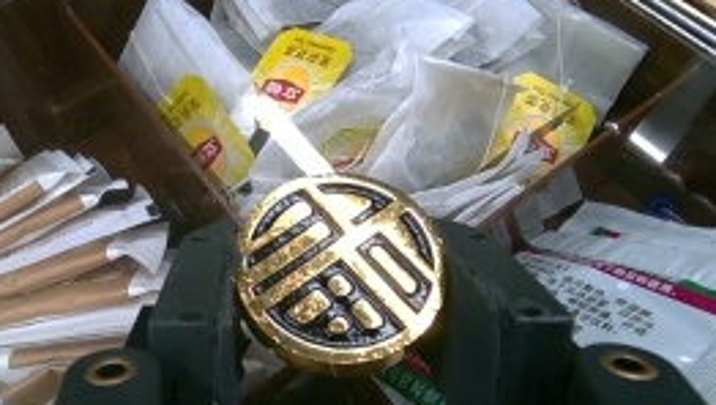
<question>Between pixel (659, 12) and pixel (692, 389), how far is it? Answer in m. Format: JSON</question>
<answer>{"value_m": 0.130}</answer>
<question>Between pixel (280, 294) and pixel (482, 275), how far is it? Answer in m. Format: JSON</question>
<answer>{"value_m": 0.028}</answer>
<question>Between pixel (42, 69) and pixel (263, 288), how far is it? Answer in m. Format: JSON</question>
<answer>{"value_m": 0.125}</answer>
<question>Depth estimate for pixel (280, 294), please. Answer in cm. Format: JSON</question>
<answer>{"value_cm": 8.4}</answer>
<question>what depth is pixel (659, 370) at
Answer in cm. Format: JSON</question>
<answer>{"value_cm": 7.0}</answer>
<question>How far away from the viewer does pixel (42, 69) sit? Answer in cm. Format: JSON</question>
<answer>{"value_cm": 16.6}</answer>
